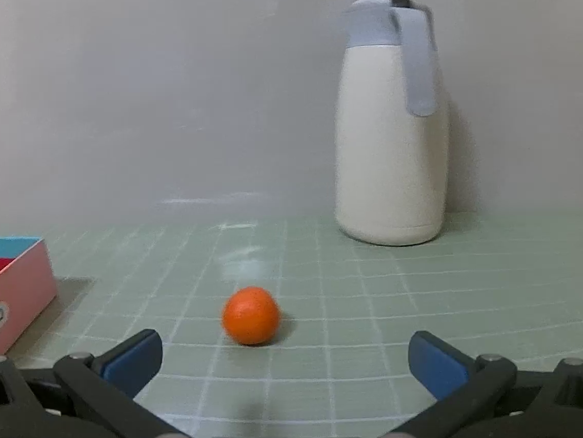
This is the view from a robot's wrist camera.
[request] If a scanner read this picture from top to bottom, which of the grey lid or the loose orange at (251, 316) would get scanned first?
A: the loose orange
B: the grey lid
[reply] B
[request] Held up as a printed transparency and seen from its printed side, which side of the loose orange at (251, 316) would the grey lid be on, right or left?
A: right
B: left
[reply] A
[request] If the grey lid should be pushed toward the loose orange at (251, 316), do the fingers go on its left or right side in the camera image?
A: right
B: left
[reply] A
